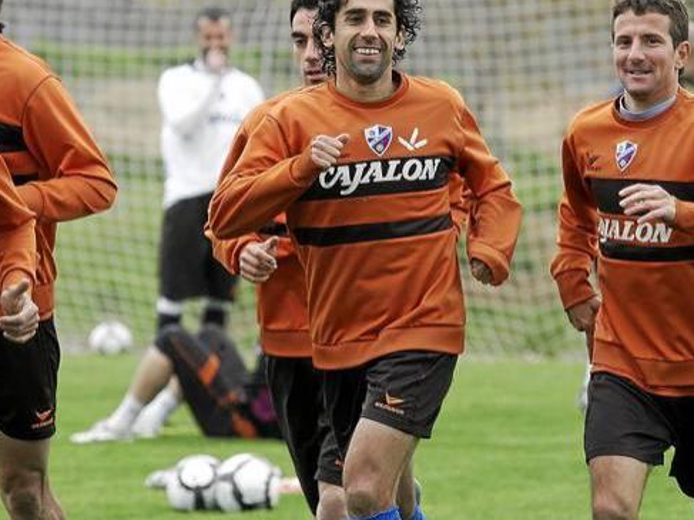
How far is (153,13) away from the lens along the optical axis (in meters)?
36.2

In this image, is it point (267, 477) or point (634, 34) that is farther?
point (267, 477)

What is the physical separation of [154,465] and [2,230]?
30.9 feet

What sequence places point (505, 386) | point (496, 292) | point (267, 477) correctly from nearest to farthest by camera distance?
point (267, 477), point (505, 386), point (496, 292)

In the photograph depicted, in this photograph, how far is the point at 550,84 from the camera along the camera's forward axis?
35298 millimetres

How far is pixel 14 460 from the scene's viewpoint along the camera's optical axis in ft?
44.9

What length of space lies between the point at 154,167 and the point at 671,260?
78.7 ft

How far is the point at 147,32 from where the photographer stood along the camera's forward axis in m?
36.0

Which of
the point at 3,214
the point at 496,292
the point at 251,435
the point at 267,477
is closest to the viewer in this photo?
the point at 3,214

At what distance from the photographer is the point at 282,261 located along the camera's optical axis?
14.6 m

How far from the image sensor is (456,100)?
13598mm

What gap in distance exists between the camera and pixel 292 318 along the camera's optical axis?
47.6 feet

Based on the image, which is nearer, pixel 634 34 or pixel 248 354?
pixel 634 34

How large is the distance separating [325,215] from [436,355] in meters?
0.57

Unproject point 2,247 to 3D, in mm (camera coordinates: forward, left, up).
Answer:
(12493, 1037, 39)

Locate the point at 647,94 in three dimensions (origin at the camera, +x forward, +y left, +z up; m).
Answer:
(13.22, -0.96, 0.53)

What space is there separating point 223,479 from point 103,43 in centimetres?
1735

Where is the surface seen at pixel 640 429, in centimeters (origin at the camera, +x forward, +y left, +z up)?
(1282, -91, -52)

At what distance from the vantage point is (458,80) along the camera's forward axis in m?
35.2

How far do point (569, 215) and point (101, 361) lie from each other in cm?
1828

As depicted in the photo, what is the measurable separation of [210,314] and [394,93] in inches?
507

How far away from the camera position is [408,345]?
13038 mm

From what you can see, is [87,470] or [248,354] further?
[248,354]
